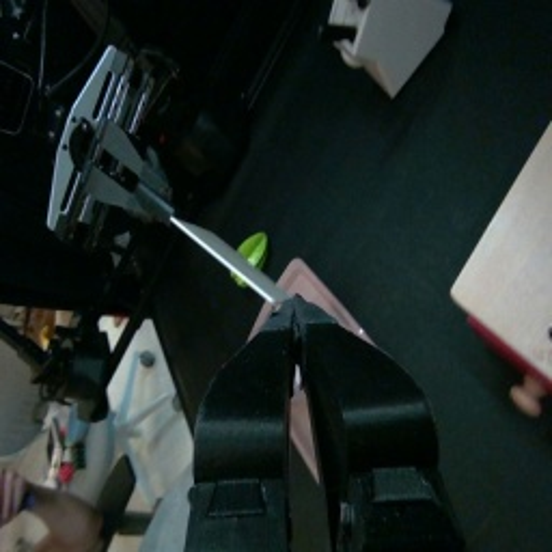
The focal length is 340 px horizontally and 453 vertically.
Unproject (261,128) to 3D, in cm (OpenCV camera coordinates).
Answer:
(-3.3, -21.7, 66.7)

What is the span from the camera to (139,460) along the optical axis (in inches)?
67.97

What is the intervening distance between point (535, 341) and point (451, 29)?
0.36 m

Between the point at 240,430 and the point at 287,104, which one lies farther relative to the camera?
the point at 287,104

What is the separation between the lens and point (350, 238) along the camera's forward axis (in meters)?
0.48

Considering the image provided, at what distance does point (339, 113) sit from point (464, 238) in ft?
0.85

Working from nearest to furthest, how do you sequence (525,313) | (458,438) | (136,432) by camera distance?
(525,313)
(458,438)
(136,432)

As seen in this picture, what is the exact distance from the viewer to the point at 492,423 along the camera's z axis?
1.070ft

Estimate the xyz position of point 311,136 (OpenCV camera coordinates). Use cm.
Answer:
(5.6, -17.6, 57.4)

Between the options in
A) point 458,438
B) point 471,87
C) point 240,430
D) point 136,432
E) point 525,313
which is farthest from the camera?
point 136,432

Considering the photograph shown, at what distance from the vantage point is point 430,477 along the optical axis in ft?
0.23

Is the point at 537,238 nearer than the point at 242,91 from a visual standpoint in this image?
Yes

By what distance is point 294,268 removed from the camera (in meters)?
0.53

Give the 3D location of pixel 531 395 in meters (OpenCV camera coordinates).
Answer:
(0.215, 0.077, 0.285)

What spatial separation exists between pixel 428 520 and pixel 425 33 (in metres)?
0.50

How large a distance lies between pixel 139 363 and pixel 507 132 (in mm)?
1835

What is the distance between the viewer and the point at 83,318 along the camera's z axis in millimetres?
854

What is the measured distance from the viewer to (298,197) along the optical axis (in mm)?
561

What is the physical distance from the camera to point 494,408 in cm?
32.8

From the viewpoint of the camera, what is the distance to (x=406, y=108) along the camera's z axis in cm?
47.3

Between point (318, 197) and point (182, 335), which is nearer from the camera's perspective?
point (318, 197)

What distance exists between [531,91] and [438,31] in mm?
140

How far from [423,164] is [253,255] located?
0.27 metres
